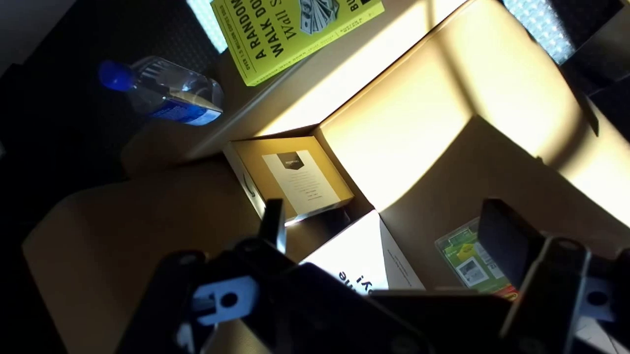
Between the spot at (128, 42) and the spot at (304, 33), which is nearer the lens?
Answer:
the spot at (304, 33)
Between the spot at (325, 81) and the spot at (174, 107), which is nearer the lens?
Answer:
the spot at (174, 107)
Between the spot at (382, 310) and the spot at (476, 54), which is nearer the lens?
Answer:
the spot at (382, 310)
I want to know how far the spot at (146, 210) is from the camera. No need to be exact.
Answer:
0.49 meters
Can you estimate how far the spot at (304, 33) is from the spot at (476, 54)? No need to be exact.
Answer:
0.34 meters
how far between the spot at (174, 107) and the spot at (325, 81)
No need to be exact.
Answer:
0.26 meters
